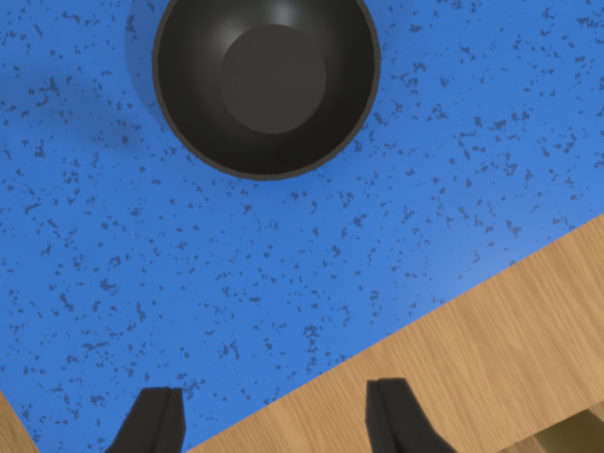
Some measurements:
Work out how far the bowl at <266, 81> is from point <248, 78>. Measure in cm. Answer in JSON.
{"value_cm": 1.0}
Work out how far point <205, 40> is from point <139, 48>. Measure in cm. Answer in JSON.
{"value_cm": 4.2}
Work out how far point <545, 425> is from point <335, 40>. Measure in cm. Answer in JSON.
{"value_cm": 23.9}
